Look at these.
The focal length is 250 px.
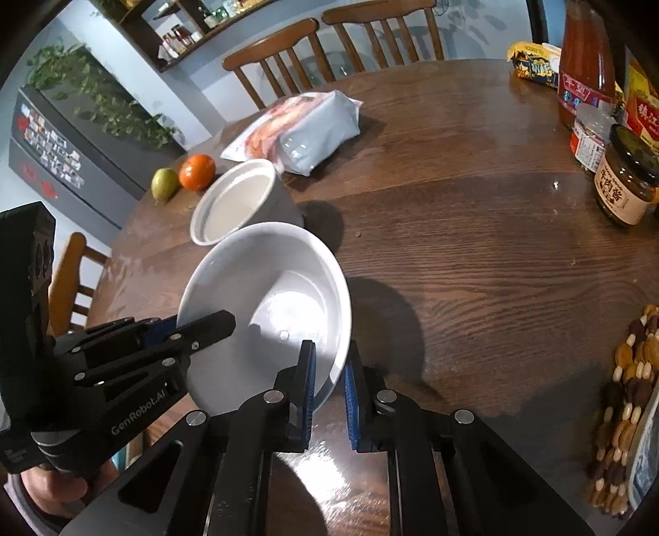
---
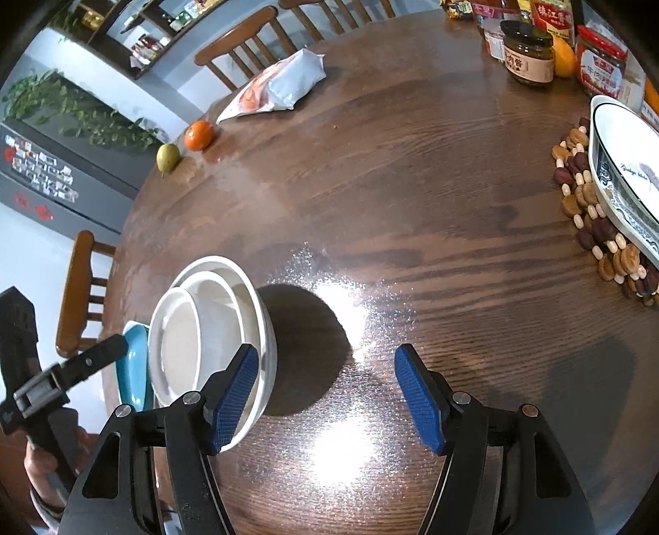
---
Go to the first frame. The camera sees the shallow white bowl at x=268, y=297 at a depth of 179 millimeters.
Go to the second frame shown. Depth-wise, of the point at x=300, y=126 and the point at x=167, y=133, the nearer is the point at x=300, y=126.
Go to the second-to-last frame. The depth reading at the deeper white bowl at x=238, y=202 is 208 millimeters.
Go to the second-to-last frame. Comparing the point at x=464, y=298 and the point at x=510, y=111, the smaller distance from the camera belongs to the point at x=464, y=298.
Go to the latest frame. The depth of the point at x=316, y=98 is 278 millimeters.
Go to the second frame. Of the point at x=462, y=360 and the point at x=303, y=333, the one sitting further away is the point at x=303, y=333.
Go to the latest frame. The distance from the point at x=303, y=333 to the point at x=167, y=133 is 1591 millimeters.
